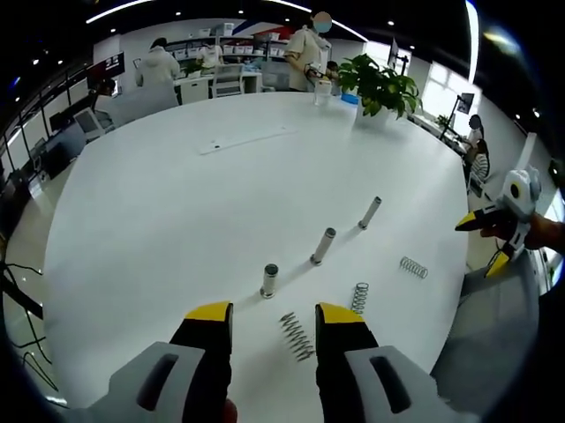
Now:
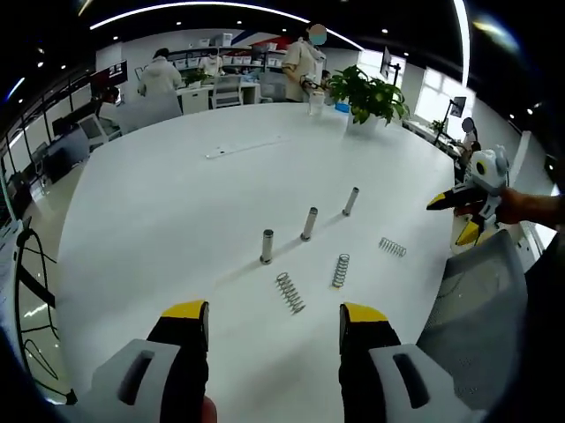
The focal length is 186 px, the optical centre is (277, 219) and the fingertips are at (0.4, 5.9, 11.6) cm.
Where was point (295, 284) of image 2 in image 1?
[302, 326]
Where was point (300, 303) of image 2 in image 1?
[307, 348]
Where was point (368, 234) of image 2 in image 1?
[387, 253]
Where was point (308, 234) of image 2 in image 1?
[320, 258]
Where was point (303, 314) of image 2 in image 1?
[310, 360]
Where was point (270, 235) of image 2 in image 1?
[273, 273]
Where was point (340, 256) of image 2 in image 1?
[357, 286]
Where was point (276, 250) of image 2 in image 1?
[281, 279]
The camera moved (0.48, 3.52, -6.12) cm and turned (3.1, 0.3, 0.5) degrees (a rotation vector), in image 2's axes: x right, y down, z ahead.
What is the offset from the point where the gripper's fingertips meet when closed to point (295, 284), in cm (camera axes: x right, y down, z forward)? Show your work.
In image 1: (302, 326)
Lens distortion: too large to triangulate
Depth ~ 23.1 cm
Right of the camera ~ 2.3 cm
Down from the camera ~ 8.4 cm
From the fingertips = (right, down, depth) - fingertips = (2.3, 8.4, 23.1) - (0.4, 5.9, 11.6) = (1.9, 2.5, 11.5) cm
Would the fingertips close on that exact spot? no
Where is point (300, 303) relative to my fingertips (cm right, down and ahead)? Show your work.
In image 1: (307, 348)
Lens distortion: too large to triangulate
Depth ~ 21.1 cm
Right of the camera ~ 2.7 cm
Down from the camera ~ 10.3 cm
From the fingertips = (right, down, depth) - fingertips = (2.7, 10.3, 21.1) - (0.4, 5.9, 11.6) = (2.3, 4.4, 9.5) cm
Would the fingertips close on that exact spot? no
